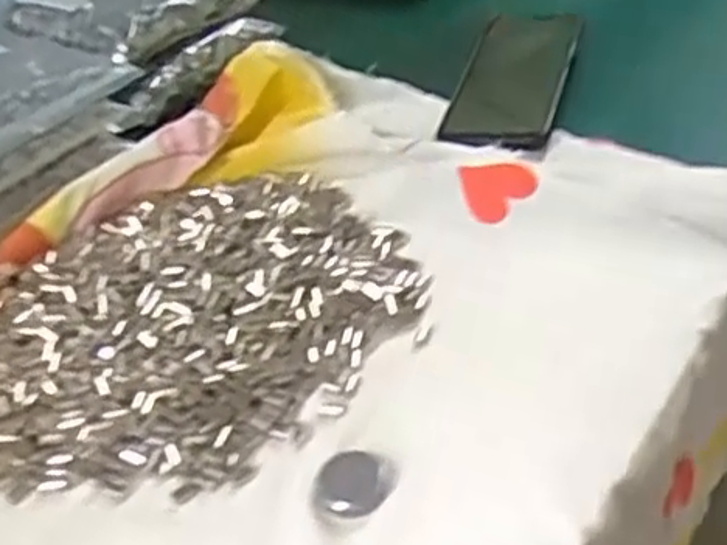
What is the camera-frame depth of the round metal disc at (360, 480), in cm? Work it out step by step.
Opposite edges: (314, 485), (394, 485)
True span across the view ≈ 3.5 cm
Span in pixels = 394 - 314 = 80 px
Focal length ≈ 950 px
Depth = focal length · true span / span in pixels = 950 · 3.5 / 80 = 41.6 cm
